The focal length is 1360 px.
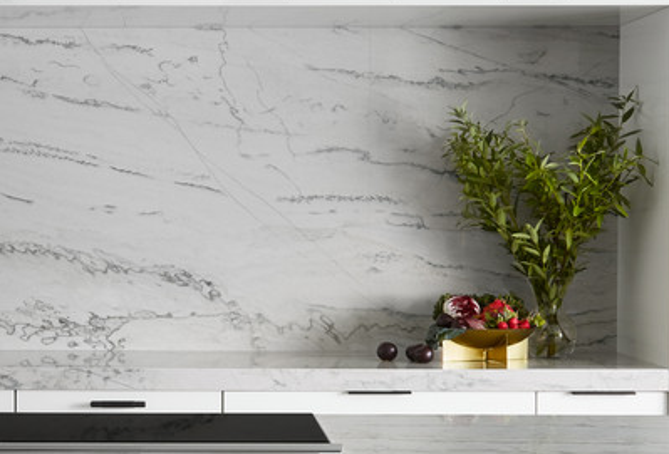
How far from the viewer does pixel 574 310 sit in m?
4.77

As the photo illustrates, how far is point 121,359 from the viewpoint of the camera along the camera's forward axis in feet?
14.0

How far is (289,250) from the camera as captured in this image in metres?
4.68

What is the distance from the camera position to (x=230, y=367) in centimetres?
403

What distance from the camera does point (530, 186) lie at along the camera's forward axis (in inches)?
176

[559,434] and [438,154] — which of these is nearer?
[559,434]

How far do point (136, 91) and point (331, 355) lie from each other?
3.65ft

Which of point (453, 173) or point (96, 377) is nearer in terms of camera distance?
point (96, 377)

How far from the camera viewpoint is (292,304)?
4.68m

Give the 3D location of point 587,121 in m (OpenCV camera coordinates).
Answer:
(0.84, -0.35, 4.75)

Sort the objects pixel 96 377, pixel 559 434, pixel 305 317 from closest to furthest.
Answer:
pixel 559 434 < pixel 96 377 < pixel 305 317

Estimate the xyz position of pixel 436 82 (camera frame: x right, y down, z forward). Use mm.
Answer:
(338, -484, 4721)

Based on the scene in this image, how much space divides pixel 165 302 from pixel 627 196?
5.10ft

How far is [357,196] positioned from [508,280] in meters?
0.59

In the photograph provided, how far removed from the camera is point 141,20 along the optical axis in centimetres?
440

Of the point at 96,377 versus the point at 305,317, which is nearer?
the point at 96,377

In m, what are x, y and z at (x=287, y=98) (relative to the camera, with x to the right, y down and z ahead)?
(-0.16, -0.44, 4.66)

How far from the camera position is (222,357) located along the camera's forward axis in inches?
175

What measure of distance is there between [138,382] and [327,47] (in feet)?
4.60

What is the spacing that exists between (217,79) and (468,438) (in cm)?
212

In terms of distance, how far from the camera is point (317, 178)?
4684mm

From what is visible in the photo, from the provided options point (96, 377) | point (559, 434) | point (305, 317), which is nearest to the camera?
point (559, 434)

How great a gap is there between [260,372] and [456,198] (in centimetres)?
110
